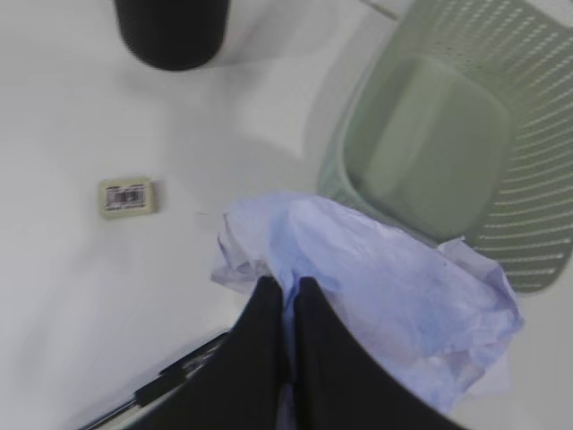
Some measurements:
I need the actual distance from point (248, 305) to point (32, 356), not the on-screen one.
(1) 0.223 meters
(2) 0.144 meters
1
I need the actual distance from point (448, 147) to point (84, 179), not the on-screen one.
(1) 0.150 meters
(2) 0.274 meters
2
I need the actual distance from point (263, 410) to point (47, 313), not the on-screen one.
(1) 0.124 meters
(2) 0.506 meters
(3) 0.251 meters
3
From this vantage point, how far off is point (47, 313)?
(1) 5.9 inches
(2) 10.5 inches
2
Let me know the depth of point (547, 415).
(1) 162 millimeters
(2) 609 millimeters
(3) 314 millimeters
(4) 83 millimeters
3
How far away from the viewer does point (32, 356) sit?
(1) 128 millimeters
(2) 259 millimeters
2
